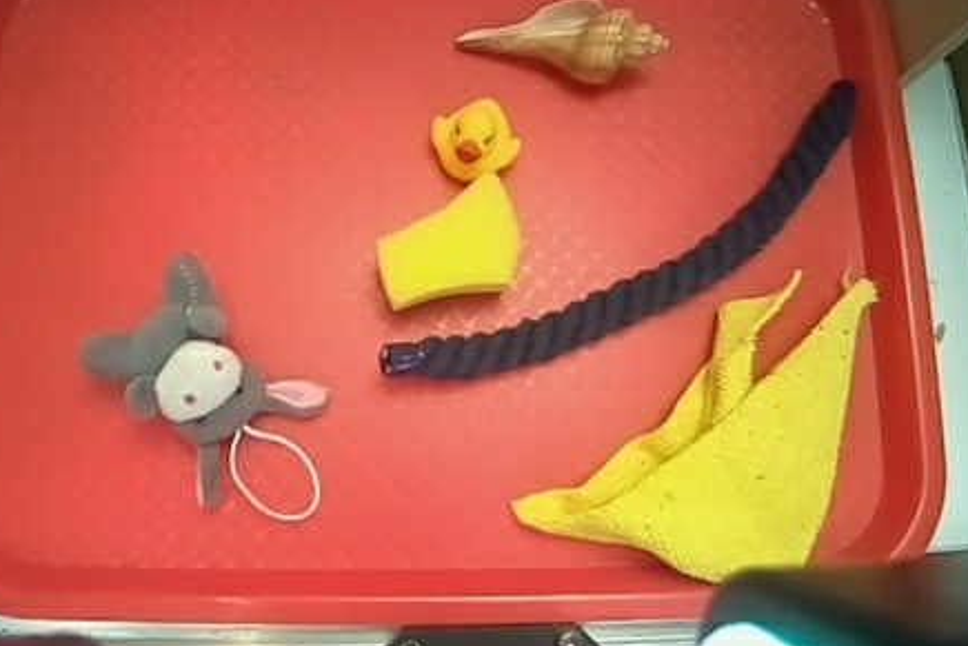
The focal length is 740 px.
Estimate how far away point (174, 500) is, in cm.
29.5
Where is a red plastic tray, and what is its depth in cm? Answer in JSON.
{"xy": [152, 41], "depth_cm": 31.5}
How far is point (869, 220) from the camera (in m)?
0.31
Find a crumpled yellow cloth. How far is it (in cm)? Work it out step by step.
Position in the image: (731, 449)
Opposite edges: (684, 390), (818, 532)
Size in the image = √((818 − 684)² + (532 − 390)²) = 195 px
Physical size ≈ 7.6 cm
Depth = focal length × physical size / size in the image = 740 × 7.6 / 195 = 28.8 cm
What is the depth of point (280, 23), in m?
0.32
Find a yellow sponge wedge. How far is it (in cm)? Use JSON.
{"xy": [449, 249], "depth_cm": 27.6}
